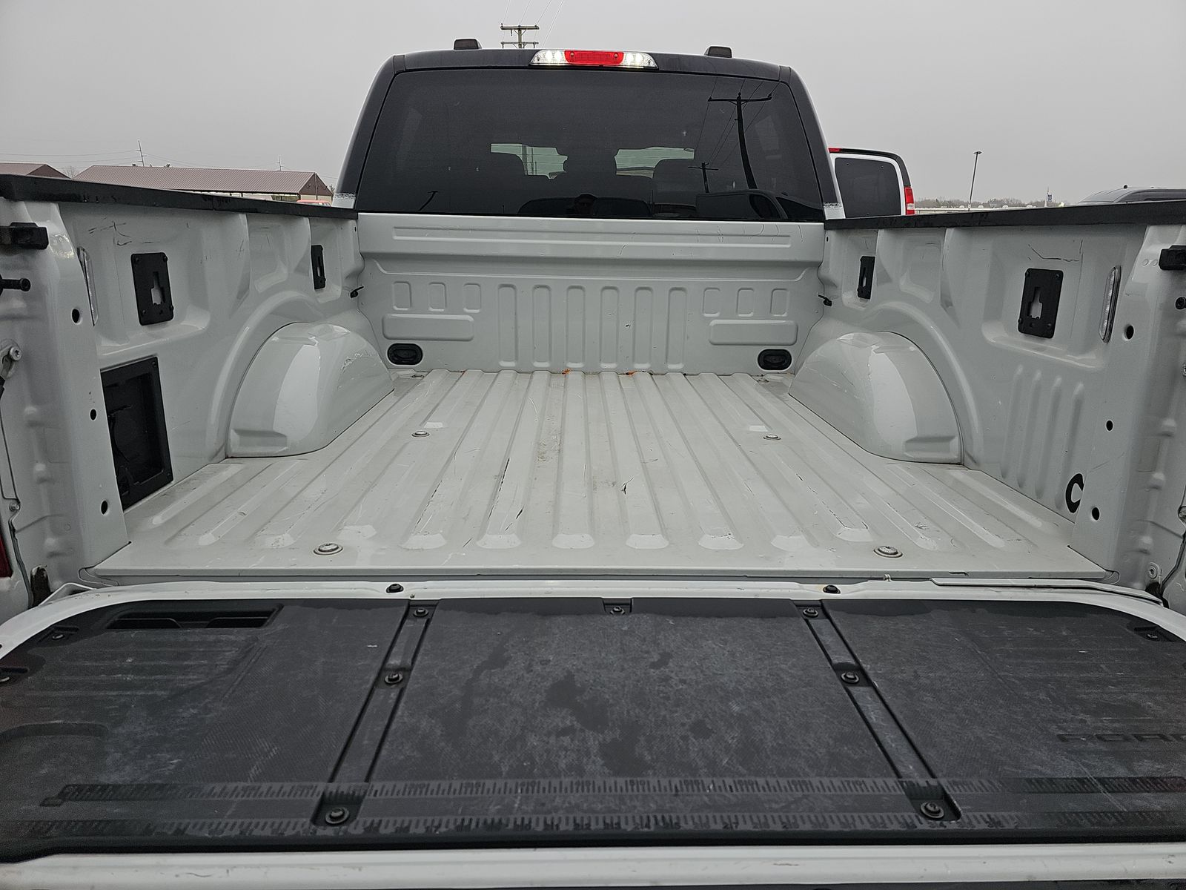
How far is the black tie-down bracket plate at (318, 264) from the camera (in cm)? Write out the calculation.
Endpoints: (316, 244), (320, 290)
Actual size ≈ 13.4 cm
Apparent size = √((320 − 316)² + (290 − 244)²) = 46 px
Focal length ≈ 790 px
Distance from the camera = focal length × actual size ÷ apparent size = 790 × 13.4 ÷ 46 = 230.1 cm
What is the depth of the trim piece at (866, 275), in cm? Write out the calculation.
Endpoints: (868, 255), (863, 299)
Actual size ≈ 13.2 cm
Apparent size = √((868 − 863)² + (299 − 255)²) = 44 px
Distance from the camera = focal length × actual size ÷ apparent size = 790 × 13.2 ÷ 44 = 237.0 cm
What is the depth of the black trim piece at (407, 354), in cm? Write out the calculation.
Endpoints: (386, 354), (423, 354)
Actual size ≈ 12.8 cm
Apparent size = 423 − 386 = 37 px
Distance from the camera = focal length × actual size ÷ apparent size = 790 × 12.8 ÷ 37 = 273.3 cm
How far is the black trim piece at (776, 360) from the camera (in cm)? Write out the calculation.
Endpoints: (757, 359), (792, 360)
Actual size ≈ 12.5 cm
Apparent size = √((792 − 757)² + (360 − 359)²) = 35 px
Distance from the camera = focal length × actual size ÷ apparent size = 790 × 12.5 ÷ 35 = 282.1 cm
